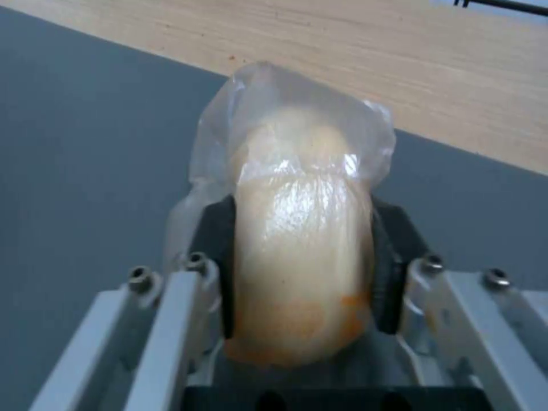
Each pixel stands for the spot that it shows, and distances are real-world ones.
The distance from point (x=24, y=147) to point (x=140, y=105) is 66 millimetres.
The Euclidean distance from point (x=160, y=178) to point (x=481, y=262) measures 165 millimetres.
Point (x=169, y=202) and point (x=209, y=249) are 63 millimetres apart.
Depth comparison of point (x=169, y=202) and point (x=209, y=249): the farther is point (x=169, y=202).
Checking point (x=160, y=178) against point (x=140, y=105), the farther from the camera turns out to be point (x=140, y=105).
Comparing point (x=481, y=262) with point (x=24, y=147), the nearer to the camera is point (x=481, y=262).
